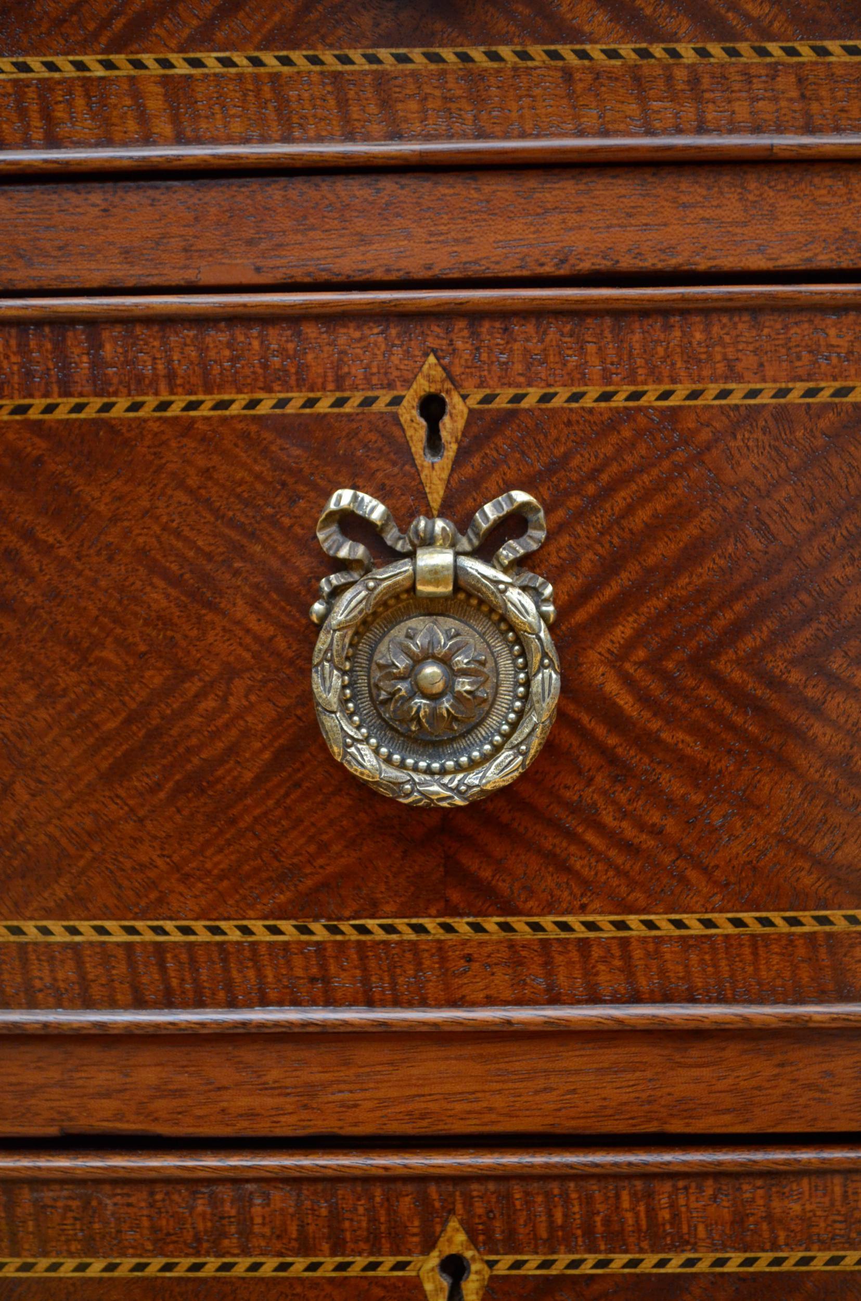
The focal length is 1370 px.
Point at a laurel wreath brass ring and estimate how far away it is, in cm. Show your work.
Location: (435, 654)
Edge pixels: (427, 519), (445, 805)
Size in pixels = √((445 - 427)² + (805 - 519)²) = 287 px
Real size ≈ 6.2 cm
Distance from the camera = focal length × real size / size in pixels = 1370 × 6.2 / 287 = 29.6 cm
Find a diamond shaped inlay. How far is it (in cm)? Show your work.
Location: (433, 427)
Edge pixels: (431, 353), (436, 514)
Size in pixels = √((436 - 431)² + (514 - 353)²) = 161 px
Real size ≈ 3.5 cm
Distance from the camera = focal length × real size / size in pixels = 1370 × 3.5 / 161 = 29.8 cm
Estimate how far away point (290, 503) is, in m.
0.301
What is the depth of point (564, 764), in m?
0.303
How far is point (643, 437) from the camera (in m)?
0.299
